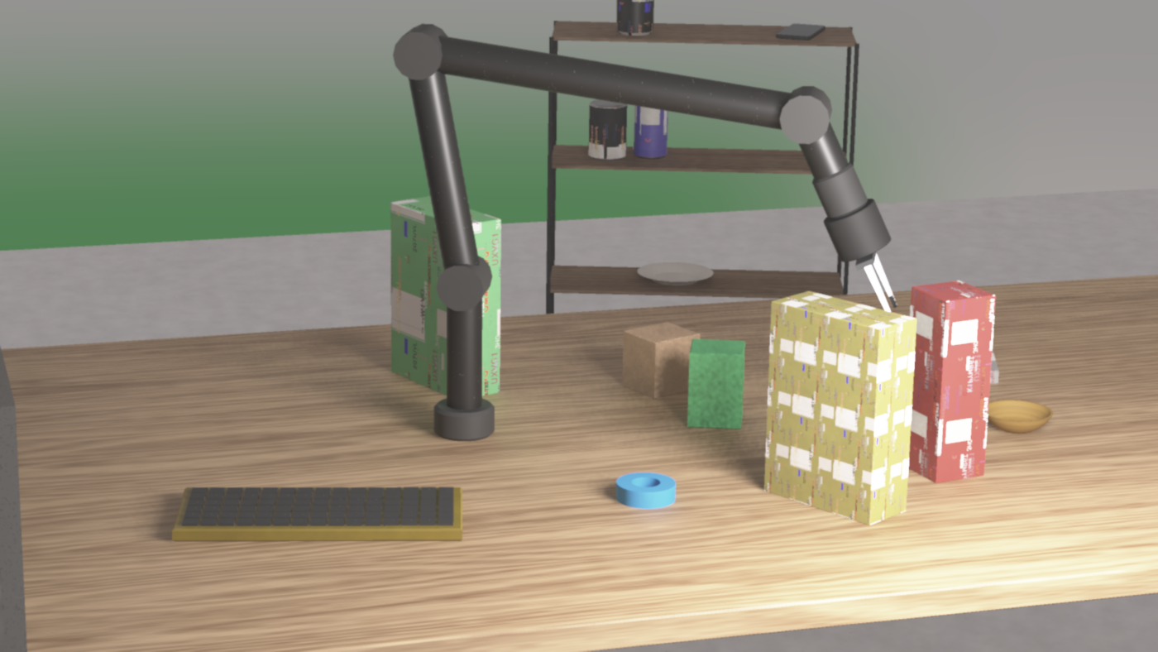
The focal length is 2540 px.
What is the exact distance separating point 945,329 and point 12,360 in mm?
1211

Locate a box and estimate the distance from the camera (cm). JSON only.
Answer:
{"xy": [950, 380], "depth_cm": 281.8}

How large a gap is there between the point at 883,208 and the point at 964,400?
16.687 feet

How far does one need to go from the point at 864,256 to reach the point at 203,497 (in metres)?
0.774

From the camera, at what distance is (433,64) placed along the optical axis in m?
2.844

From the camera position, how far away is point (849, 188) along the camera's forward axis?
2823mm

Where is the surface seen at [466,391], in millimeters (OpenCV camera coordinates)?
(-131, 77, 2955)

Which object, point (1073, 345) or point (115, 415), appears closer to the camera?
point (115, 415)

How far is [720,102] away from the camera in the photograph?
2816 mm

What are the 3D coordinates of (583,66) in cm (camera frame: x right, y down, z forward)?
(0.5, -29.0, 283.5)

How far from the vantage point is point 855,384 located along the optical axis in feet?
8.829

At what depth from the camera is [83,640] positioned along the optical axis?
2.389 meters

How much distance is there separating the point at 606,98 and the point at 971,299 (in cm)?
46.2

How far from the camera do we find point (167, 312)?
6631 mm

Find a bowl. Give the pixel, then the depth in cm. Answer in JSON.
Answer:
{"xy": [1018, 415], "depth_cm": 306.4}

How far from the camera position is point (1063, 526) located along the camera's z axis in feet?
8.930

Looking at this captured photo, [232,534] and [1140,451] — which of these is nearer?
[232,534]

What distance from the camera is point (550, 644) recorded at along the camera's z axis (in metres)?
2.440
